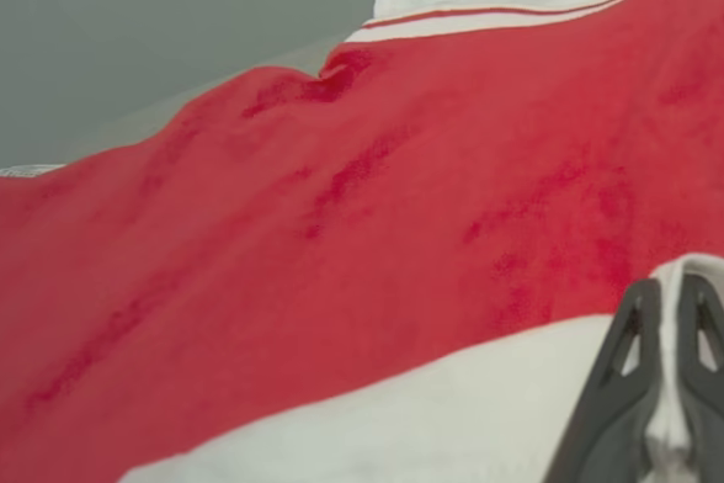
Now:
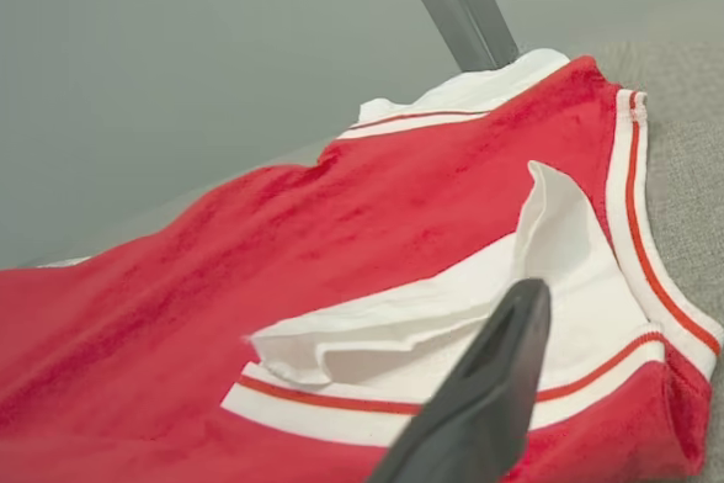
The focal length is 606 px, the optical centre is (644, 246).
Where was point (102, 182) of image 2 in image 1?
[76, 65]
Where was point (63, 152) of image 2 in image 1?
[26, 28]
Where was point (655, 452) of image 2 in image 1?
out of view
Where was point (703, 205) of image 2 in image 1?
out of view
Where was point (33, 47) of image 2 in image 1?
out of view
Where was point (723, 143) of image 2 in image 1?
out of view
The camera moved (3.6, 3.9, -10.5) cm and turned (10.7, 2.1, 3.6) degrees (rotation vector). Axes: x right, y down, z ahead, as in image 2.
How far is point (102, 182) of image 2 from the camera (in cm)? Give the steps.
Same point in image 1: (76, 65)
Lens distortion: too large to triangulate
Depth by eye ≈ 68.7 cm
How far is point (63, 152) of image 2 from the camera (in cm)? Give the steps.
Same point in image 1: (26, 28)
Lens distortion: too large to triangulate
Depth by eye ≈ 65.5 cm
